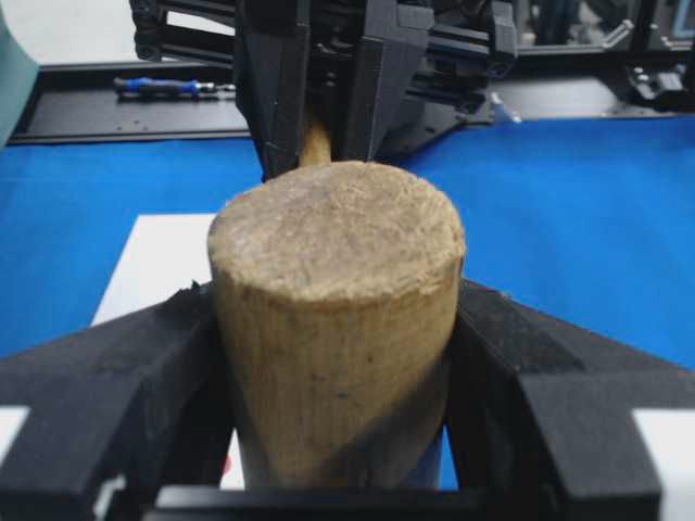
From the viewpoint of this photo, the point at (640, 380) is 89mm away.
Comparing the point at (223, 93) and the point at (438, 393), the smaller distance from the camera belongs to the point at (438, 393).
In camera coordinates, the point at (143, 137) has a depth of 693mm.
